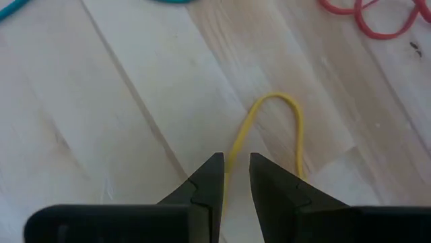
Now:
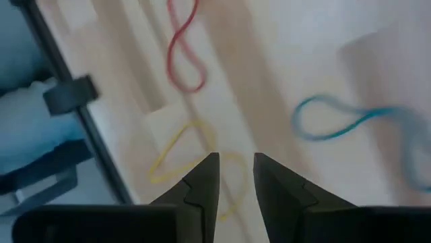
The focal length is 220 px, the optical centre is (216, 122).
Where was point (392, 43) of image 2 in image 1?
out of view
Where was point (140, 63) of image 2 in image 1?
out of view
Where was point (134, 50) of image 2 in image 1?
out of view
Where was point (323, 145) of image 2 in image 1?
out of view
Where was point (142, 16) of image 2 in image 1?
out of view
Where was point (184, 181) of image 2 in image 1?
on the gripper
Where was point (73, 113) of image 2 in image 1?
out of view
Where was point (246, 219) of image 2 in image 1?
out of view
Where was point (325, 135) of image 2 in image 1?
out of view
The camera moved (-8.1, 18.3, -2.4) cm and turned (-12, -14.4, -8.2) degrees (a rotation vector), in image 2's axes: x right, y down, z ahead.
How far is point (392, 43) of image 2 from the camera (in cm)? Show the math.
Same point in image 1: out of view, so can't triangulate
Depth ≈ 15.7 cm
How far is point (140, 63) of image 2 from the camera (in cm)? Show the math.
Same point in image 1: out of view, so can't triangulate
Depth ≈ 19.9 cm
